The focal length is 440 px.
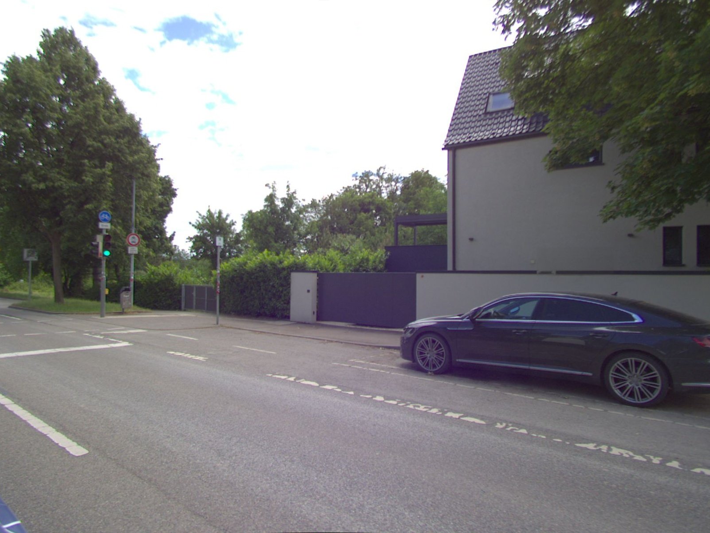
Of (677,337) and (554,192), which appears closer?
(677,337)

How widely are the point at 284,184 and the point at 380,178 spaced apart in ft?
101

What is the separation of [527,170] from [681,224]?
4.50 metres

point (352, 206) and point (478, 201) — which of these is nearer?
point (478, 201)

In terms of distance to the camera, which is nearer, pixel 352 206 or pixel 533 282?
pixel 533 282

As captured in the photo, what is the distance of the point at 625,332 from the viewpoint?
5887 mm

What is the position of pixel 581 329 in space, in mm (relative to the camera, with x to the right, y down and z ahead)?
(3054, 831, 6207)

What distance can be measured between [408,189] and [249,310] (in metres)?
60.5

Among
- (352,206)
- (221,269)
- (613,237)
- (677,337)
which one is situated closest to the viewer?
(677,337)

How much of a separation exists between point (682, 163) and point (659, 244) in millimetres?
7007

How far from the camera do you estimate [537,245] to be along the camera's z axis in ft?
49.6

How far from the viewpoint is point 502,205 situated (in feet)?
51.3

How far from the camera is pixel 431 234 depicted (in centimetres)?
4440

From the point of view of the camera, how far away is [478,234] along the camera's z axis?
1599cm

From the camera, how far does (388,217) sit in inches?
2513

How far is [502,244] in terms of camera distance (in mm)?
15641

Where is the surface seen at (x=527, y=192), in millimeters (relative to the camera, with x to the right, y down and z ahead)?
(5763, -2433, 15306)

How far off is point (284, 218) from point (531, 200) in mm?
34022

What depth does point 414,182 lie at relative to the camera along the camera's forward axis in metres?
76.6

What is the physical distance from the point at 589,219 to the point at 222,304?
17.9 m

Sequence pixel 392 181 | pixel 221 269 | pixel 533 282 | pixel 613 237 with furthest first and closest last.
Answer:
pixel 392 181, pixel 221 269, pixel 613 237, pixel 533 282

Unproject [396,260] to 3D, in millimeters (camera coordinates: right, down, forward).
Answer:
(1982, -313, 22115)

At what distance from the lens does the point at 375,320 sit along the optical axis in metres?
13.9
